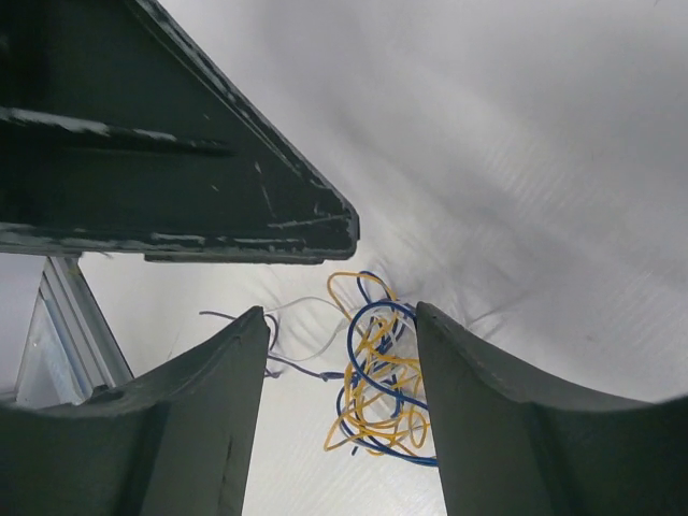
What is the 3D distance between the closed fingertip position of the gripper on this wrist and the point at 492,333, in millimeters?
80

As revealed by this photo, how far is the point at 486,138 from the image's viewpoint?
0.19 meters

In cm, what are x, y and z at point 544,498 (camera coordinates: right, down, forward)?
(2.9, 3.4, 6.1)

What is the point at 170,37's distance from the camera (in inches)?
3.60

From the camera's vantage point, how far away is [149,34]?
0.09 metres

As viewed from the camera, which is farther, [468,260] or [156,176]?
[468,260]

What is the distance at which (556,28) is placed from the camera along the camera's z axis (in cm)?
17.1

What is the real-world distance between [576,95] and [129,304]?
15.87 inches

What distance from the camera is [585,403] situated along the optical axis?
65mm

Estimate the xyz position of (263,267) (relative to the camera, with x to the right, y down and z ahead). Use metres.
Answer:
(-0.055, 0.002, 0.283)

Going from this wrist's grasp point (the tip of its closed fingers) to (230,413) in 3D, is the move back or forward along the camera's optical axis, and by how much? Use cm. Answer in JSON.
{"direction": "back", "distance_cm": 5.0}

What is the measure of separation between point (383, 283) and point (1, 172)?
6.69 inches

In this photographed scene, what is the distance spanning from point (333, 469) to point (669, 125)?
23.3 centimetres

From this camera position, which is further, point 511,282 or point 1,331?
point 1,331

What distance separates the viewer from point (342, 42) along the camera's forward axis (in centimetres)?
24.0

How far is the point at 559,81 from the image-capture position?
170 mm

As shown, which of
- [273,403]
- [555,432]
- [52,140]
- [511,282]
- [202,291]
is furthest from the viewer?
[202,291]

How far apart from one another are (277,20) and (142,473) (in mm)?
287

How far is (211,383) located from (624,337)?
152 millimetres

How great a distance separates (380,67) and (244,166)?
159 mm

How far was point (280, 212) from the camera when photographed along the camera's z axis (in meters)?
0.10

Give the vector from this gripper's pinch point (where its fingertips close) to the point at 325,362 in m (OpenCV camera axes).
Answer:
(-0.011, 0.041, 0.101)

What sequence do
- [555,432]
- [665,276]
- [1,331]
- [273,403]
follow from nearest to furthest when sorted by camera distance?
[555,432]
[665,276]
[273,403]
[1,331]

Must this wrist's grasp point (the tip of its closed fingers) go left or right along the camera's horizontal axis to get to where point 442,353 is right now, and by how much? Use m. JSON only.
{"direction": "right", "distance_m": 0.027}

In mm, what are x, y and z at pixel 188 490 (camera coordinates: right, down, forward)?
(-28, 41, 74)

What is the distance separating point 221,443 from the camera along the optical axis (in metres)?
0.09

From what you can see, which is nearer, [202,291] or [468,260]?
[468,260]
